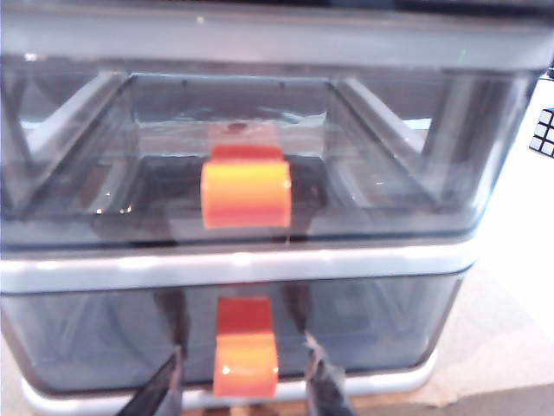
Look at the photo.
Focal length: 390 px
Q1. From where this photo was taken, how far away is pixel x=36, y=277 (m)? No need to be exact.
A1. 0.09 m

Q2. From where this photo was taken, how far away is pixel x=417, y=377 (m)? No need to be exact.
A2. 0.13 m

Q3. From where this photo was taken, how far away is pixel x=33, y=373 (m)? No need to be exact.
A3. 0.10 m

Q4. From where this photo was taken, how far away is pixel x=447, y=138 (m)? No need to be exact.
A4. 0.09 m

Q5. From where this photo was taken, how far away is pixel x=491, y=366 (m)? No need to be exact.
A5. 0.14 m

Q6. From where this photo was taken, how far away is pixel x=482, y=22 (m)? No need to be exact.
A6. 0.07 m

